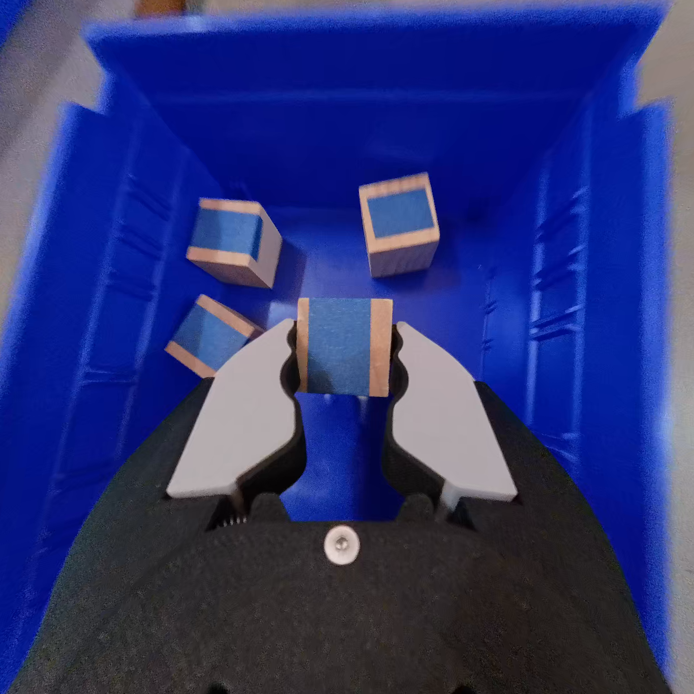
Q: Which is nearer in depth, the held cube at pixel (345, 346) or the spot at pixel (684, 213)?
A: the held cube at pixel (345, 346)
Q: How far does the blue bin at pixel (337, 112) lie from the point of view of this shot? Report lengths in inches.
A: 5.4 in
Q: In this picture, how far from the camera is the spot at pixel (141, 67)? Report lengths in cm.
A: 12.8 cm
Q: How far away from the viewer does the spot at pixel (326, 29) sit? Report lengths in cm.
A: 10.7 cm
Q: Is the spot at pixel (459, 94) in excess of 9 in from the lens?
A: no
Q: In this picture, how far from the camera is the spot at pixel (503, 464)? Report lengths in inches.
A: 2.7 in
